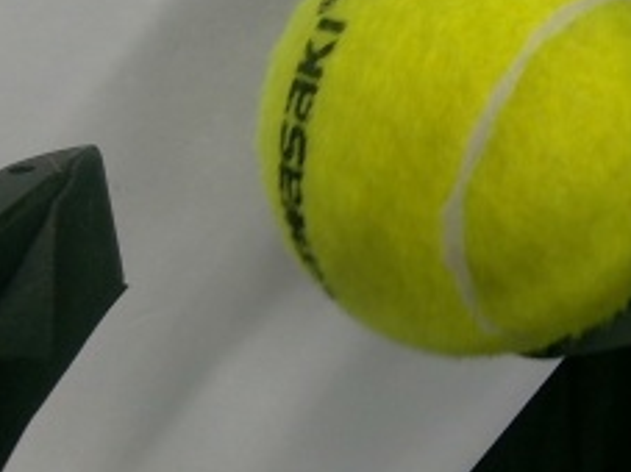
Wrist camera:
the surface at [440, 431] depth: 19 centimetres
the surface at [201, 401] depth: 18 centimetres
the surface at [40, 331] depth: 7 centimetres
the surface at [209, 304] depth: 17 centimetres
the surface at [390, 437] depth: 19 centimetres
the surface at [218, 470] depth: 19 centimetres
